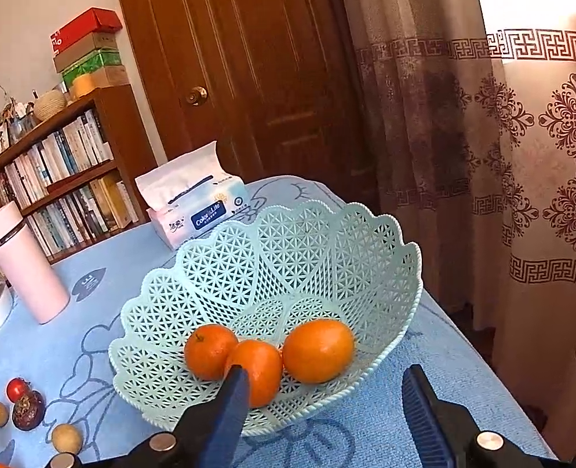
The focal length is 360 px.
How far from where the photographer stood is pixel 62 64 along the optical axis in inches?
40.78

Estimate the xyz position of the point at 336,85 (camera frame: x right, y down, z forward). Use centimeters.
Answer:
(16.3, -53.9, 119.8)

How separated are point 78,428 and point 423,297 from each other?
298 millimetres

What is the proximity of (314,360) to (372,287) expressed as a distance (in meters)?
0.078

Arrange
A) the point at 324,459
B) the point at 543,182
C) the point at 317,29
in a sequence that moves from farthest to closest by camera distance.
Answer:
1. the point at 317,29
2. the point at 543,182
3. the point at 324,459

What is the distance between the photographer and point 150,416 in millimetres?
156

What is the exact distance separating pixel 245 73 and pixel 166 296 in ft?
3.663

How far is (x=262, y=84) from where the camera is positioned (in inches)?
47.79

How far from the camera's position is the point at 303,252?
0.999 feet

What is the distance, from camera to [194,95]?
1.236 meters

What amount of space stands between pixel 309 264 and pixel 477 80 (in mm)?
676

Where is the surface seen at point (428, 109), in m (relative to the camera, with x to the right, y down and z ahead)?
(0.327, -0.311, 0.776)

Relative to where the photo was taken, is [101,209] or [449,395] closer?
[449,395]

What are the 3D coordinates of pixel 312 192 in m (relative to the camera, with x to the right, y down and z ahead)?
(0.033, -0.059, 0.493)

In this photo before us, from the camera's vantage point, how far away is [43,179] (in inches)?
47.81

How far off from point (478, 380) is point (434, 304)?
8.1 centimetres

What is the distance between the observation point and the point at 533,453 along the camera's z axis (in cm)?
12.1

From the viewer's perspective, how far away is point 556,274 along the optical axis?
0.507 m

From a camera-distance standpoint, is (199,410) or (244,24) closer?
(199,410)

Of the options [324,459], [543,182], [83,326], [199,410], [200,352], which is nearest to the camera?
[199,410]

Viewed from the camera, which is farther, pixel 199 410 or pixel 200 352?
pixel 200 352

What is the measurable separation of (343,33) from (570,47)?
0.903m

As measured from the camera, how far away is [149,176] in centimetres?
44.5
